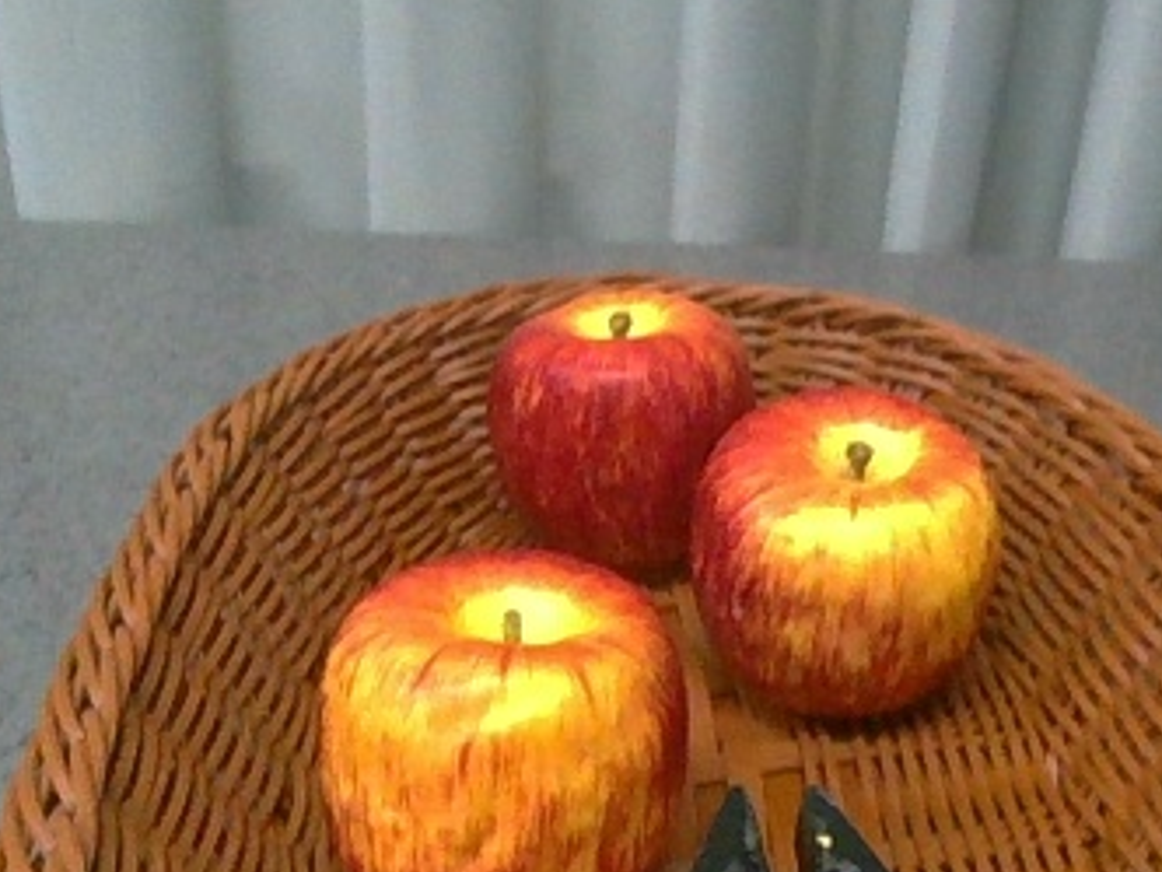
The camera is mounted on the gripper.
<question>What does the round red-streaked apple at (848, 513) measure across? Reply in plain English.</question>
<answer>Around 6.7 centimetres, I'd say.</answer>
<question>How much distance separates the camera from the round red-streaked apple at (848, 513)? Reply in plain English.</question>
<answer>29.8 centimetres from the camera.</answer>
